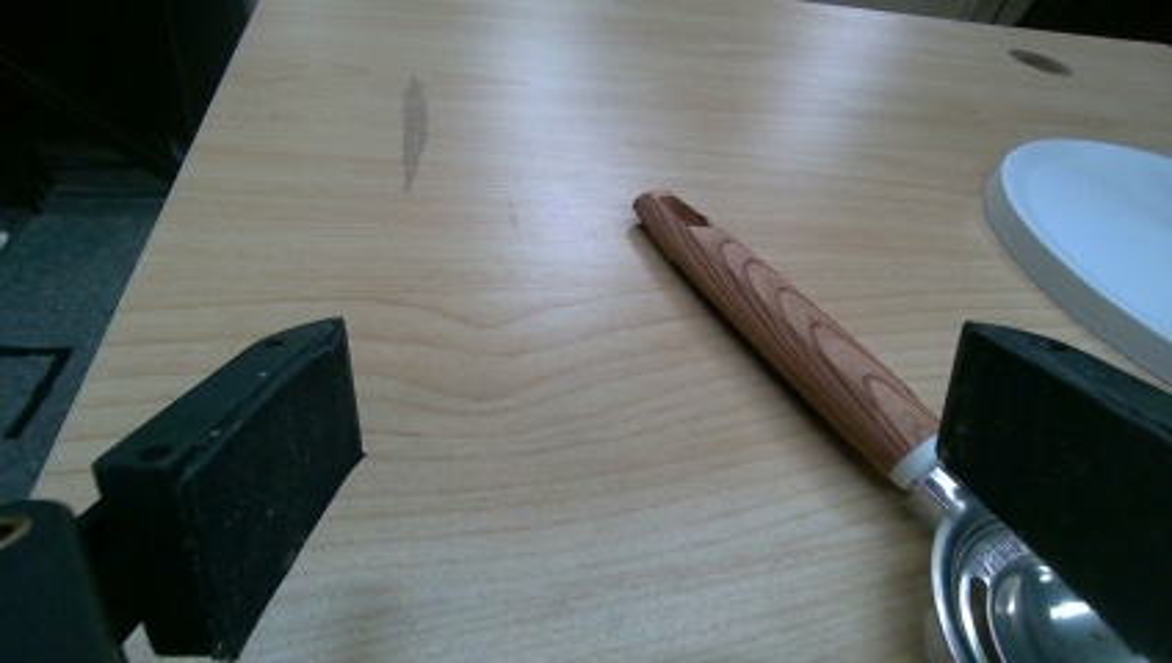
The real width of the wood-grain handle is roughly two centimetres.
Seen from the camera, the wood-grain handle lies at a depth of fifteen centimetres.
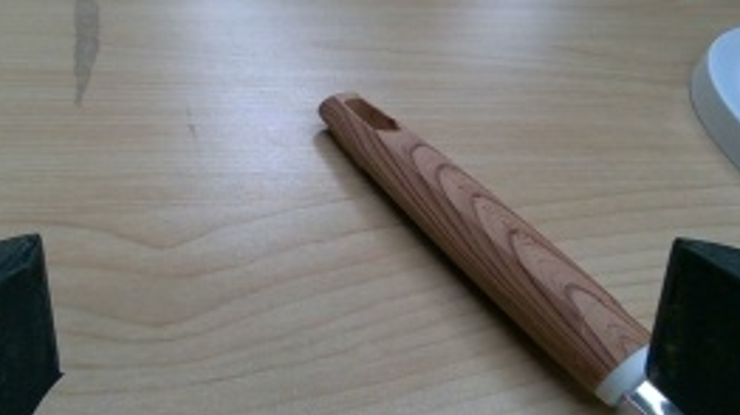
Seen from the camera, the wood-grain handle lies at a depth of fourteen centimetres.
